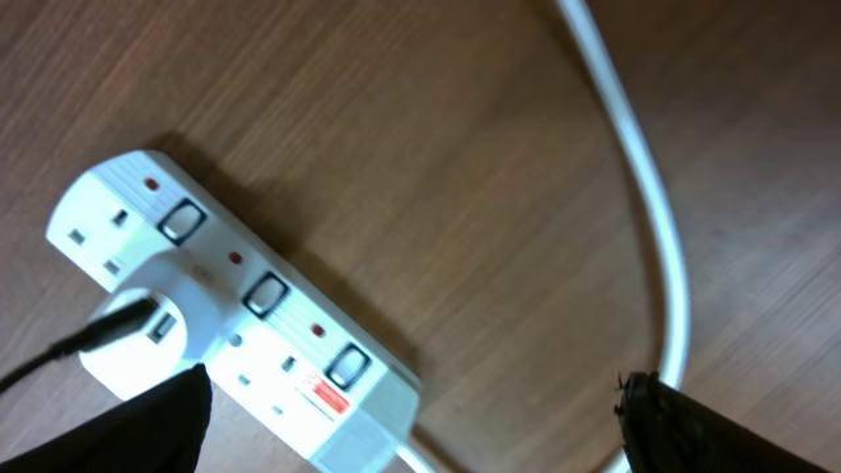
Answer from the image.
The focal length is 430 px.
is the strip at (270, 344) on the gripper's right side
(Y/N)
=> N
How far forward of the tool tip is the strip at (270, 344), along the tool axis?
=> about 9.6 cm
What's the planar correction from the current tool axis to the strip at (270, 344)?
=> left 7.3 cm, down 6.5 cm
